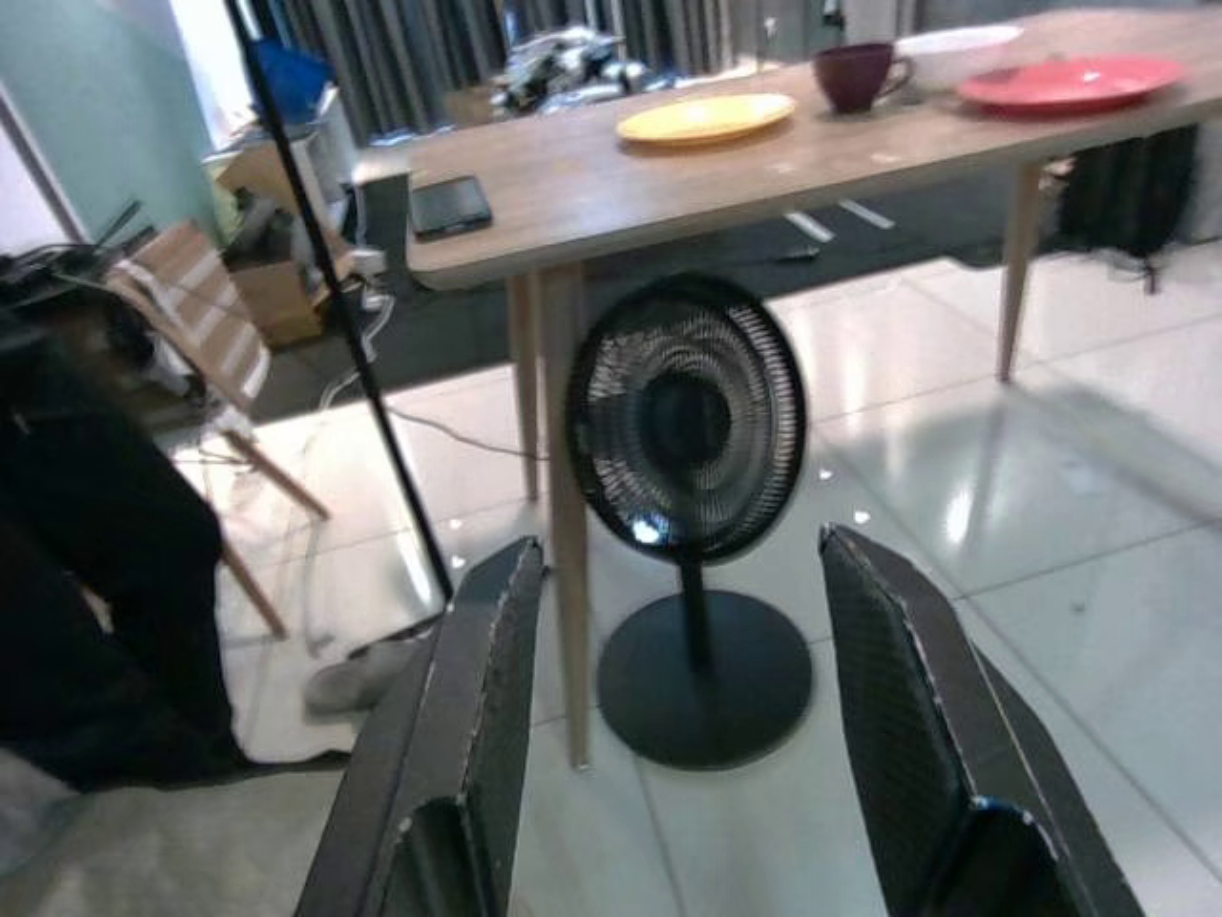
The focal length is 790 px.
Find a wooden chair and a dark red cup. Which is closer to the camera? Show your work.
Wooden chair: at (210, 363), depth ~ 111.2 cm
Dark red cup: at (858, 75), depth ~ 84.8 cm
Depths: 84.8 < 111.2
Closer to the camera: dark red cup
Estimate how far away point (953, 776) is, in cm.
7.0
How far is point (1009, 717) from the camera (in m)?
0.07
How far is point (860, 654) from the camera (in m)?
0.09
